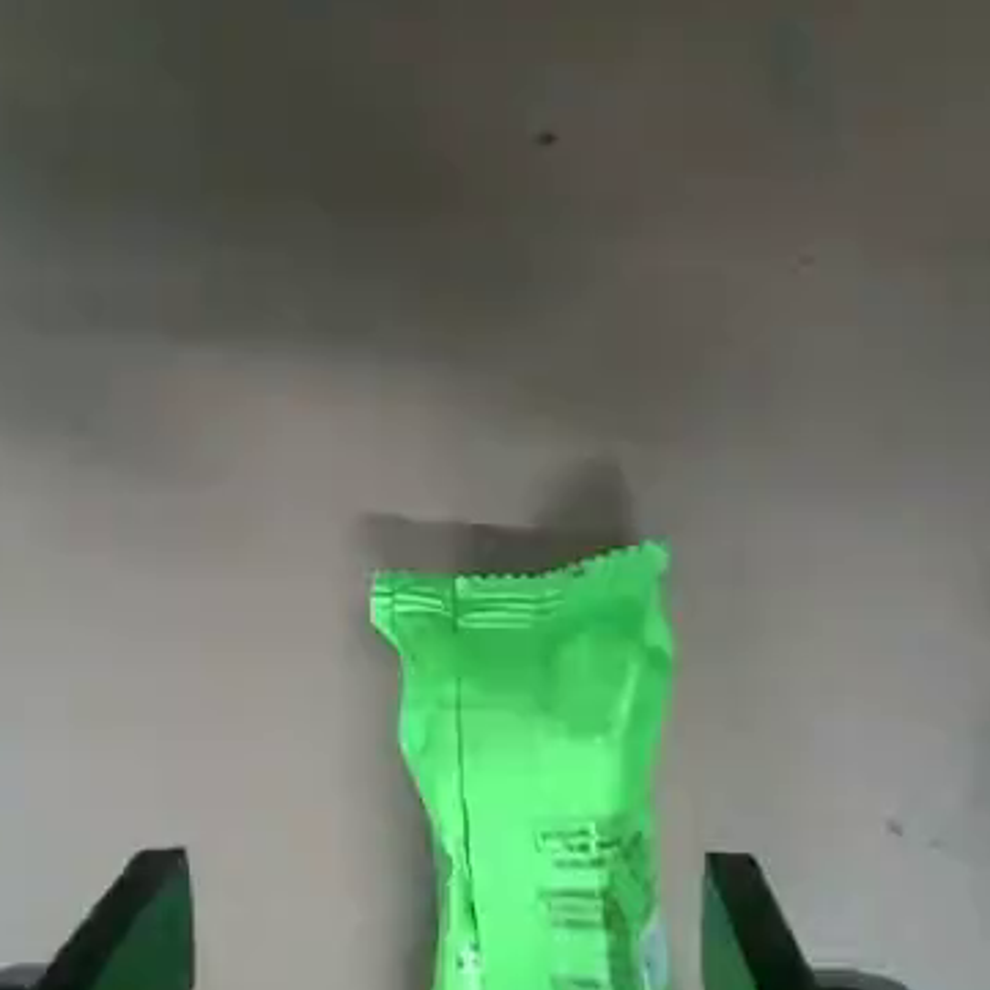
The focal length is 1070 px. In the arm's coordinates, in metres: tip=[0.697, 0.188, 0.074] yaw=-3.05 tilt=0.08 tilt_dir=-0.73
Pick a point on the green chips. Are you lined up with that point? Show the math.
Green chips: pixel (538, 856)
Spot straight below the gripper: (470, 817)
Error right in the image ~ 0.011 m
Error up in the image ~ -0.007 m
Image right, in the arm's axes = (cos(yaw), sin(yaw)) = (cos(-3.05), sin(-3.05)) = (-0.996, -0.091)
Image up, in the arm's axes = (-sin(yaw), cos(yaw)) = (0.091, -0.996)
Move = error right * image right + error up * image up = 0.011 * (-0.996, -0.091) + (-0.007) * (0.091, -0.996) = (-0.012, 0.006) m
Goal = tip + move = (0.697, 0.188) + (-0.012, 0.006) = (0.685, 0.194) m
Length of the move = sqrt((-0.012)**2 + 0.006**2) = 0.013 m
Lined up (within 0.02 m)? 0.013 < 0.02, so yes
